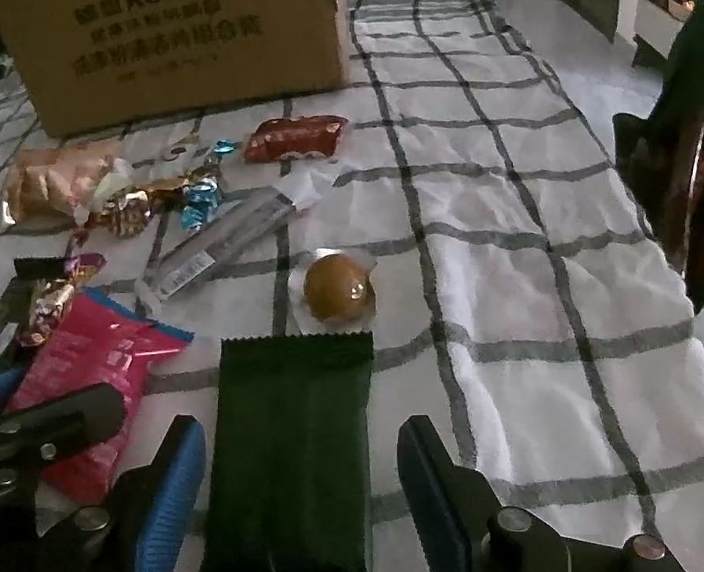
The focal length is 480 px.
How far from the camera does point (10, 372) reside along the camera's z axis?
0.462 feet

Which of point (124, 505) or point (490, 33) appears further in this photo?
point (490, 33)

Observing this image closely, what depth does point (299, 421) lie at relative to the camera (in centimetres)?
14.2

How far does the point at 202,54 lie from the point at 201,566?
0.907 feet

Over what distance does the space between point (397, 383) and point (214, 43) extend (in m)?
0.232

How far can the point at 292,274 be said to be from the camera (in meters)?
0.194

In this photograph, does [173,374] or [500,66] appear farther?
[500,66]

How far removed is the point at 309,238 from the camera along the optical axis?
206 mm

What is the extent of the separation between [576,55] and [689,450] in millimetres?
2456

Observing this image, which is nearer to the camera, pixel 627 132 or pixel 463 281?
pixel 463 281

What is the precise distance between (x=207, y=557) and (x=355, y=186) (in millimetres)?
172

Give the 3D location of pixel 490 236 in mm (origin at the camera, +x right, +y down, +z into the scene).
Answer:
(58, -21, 195)

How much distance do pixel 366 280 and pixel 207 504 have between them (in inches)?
3.72

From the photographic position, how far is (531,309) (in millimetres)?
170

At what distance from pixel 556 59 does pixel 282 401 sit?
2377 millimetres

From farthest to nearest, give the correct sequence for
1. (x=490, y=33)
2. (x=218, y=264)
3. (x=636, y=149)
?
(x=490, y=33) > (x=636, y=149) > (x=218, y=264)

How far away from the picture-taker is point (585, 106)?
1669mm

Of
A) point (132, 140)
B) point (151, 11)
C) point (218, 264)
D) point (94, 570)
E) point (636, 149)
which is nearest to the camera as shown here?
point (94, 570)

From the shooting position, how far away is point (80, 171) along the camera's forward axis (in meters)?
0.235

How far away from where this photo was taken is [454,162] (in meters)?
0.233

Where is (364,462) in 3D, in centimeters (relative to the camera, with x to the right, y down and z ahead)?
(0.4, 5.0, 13.1)

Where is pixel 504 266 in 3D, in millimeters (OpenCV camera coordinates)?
(60, -8, 184)

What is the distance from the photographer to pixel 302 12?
0.821 ft
